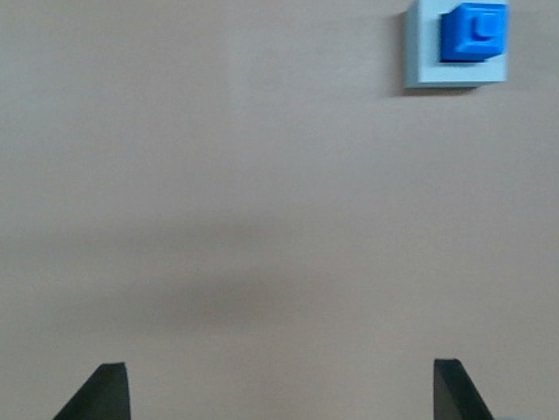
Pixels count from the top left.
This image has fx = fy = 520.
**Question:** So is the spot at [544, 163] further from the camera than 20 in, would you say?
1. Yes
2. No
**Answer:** 1. Yes

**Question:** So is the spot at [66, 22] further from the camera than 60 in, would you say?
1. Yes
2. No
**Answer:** 2. No

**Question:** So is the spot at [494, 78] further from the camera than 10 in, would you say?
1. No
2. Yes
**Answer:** 2. Yes

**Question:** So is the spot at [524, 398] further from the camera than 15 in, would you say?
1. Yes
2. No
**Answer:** 1. Yes

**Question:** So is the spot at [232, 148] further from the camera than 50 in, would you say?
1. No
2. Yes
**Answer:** 1. No

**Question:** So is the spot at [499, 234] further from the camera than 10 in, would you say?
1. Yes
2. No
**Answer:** 1. Yes

